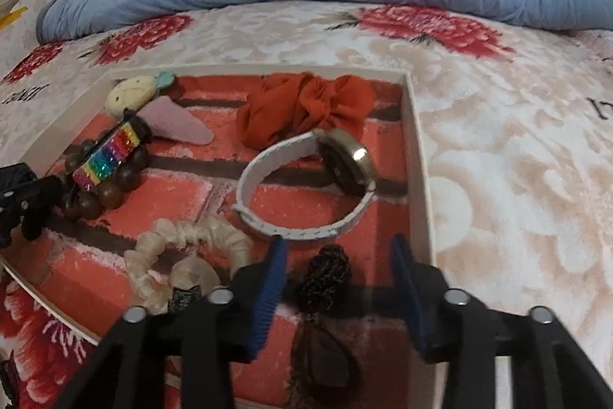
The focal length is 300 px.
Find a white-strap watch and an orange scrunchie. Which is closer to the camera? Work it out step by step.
White-strap watch: at (348, 162), depth ≈ 15.4 cm
Orange scrunchie: at (291, 103), depth ≈ 18.7 cm
Depths: 15.4 < 18.7
Answer: white-strap watch
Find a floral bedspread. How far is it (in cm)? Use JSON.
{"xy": [576, 190], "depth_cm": 16.8}
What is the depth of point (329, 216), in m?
0.168
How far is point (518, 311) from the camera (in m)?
0.114
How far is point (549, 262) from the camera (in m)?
0.131
